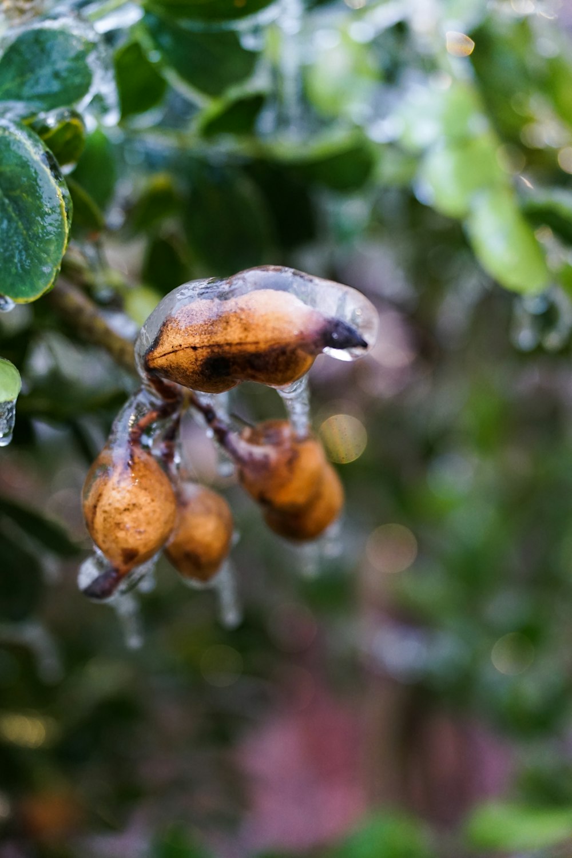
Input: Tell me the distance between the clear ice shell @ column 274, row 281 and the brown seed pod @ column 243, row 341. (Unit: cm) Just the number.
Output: 0.9
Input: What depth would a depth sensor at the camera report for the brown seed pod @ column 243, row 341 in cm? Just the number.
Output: 16.2
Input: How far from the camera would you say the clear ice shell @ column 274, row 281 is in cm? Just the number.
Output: 16.2
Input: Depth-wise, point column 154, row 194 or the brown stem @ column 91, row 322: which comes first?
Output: brown stem @ column 91, row 322
